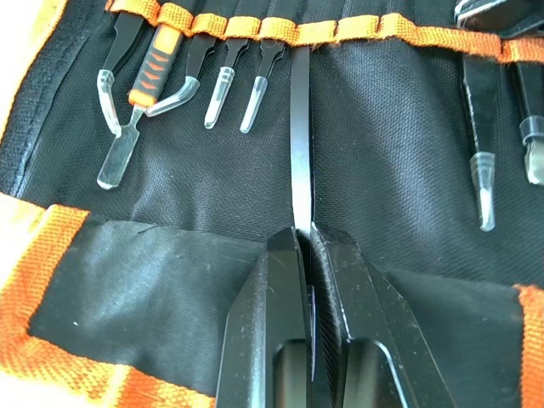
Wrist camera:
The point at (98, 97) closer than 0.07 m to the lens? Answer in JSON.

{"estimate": false}

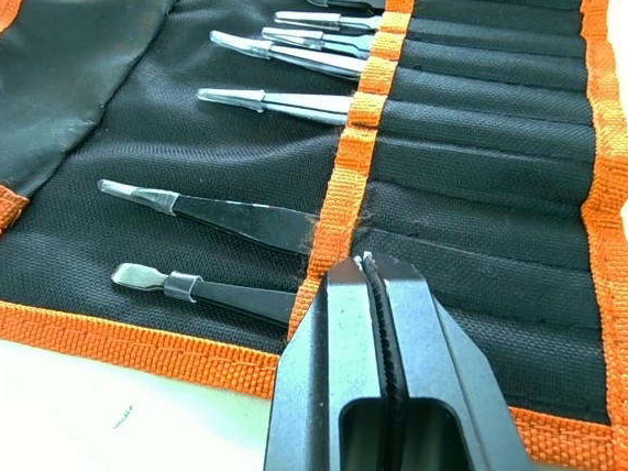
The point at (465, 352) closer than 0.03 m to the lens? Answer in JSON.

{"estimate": false}

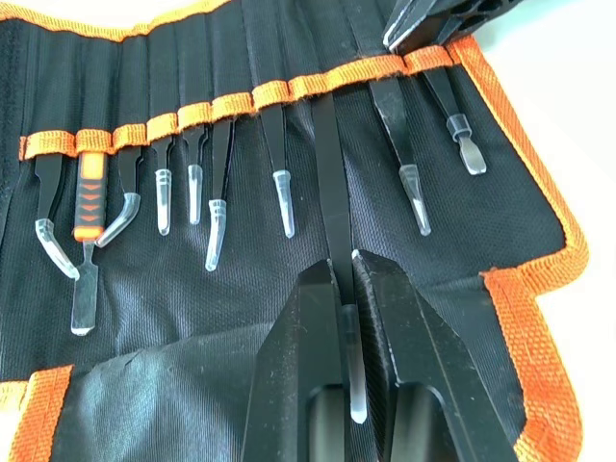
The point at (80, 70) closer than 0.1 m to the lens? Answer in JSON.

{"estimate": false}

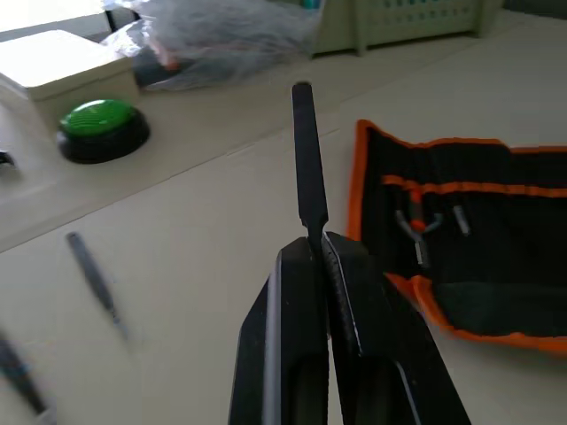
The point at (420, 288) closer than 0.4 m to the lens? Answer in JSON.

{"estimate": true}

